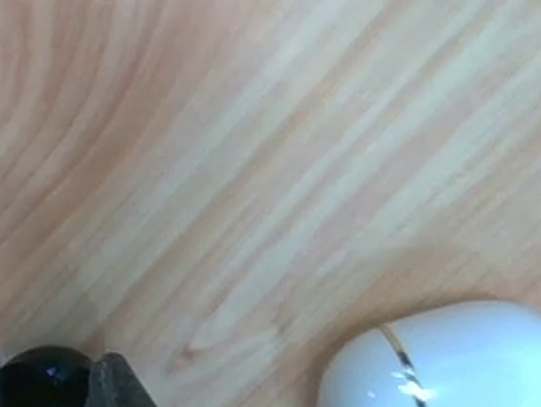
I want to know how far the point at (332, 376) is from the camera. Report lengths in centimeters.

Roughly 15.2 cm.

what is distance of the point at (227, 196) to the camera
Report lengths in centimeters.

Roughly 14.8 cm.

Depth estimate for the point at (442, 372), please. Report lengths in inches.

Roughly 5.7 in.

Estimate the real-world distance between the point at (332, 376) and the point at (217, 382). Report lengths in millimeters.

Roughly 22 mm.

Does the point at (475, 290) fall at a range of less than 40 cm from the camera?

Yep.

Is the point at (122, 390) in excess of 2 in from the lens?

Yep.

